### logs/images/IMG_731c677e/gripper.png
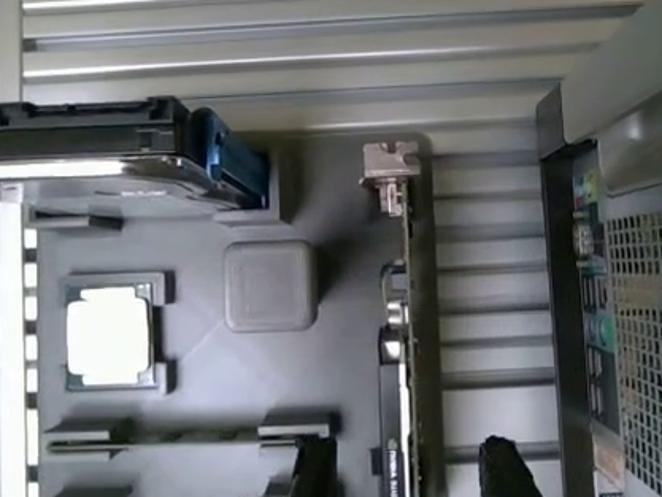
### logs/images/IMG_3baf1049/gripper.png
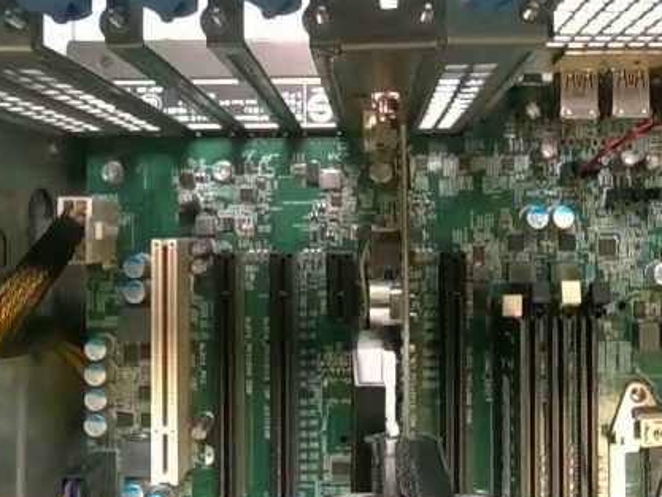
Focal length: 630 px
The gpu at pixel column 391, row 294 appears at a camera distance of 6.7 inches.
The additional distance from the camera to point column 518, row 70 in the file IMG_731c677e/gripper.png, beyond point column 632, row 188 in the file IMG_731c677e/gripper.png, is 3.7 inches.
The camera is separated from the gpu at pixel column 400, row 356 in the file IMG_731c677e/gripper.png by 10.3 inches.
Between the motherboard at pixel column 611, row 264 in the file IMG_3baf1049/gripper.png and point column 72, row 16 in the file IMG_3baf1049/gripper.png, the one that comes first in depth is point column 72, row 16 in the file IMG_3baf1049/gripper.png.
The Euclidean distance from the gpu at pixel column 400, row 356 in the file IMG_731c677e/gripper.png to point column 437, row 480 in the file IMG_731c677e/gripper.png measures 4.2 inches.
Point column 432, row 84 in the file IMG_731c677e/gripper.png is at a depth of 13.6 inches.
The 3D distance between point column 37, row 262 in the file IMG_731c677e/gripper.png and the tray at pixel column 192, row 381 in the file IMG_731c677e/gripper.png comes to 4.3 inches.
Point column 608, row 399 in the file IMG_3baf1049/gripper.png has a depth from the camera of 8.9 inches.
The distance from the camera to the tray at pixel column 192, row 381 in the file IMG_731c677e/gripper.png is 13.5 inches.
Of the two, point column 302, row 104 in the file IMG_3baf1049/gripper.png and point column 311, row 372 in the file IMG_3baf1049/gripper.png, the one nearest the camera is point column 302, row 104 in the file IMG_3baf1049/gripper.png.
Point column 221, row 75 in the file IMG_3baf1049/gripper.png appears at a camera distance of 6.2 inches.
